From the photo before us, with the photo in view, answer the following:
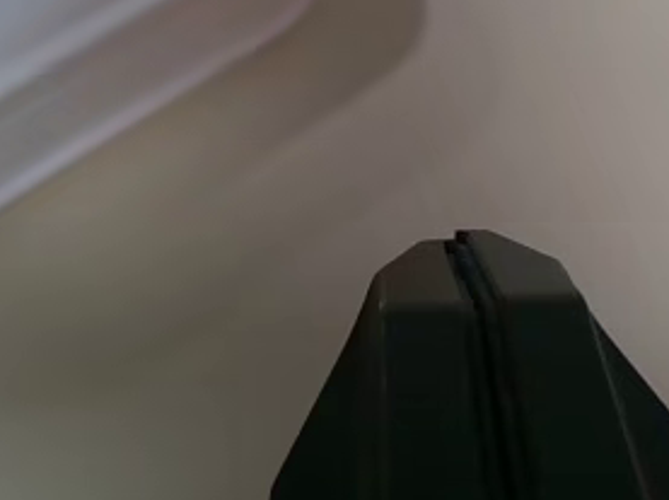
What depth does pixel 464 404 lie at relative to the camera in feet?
0.213

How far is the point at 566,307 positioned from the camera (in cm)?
7.2

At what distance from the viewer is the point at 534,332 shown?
0.069 meters

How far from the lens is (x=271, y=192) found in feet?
0.361

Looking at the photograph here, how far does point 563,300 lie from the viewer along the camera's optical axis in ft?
0.238

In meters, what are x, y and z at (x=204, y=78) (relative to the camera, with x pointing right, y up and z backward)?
(-0.016, 0.021, -0.115)

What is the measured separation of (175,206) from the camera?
0.108 meters

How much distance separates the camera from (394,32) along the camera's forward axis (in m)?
0.121

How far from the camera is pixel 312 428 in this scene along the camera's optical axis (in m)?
0.071

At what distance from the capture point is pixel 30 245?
10.4cm
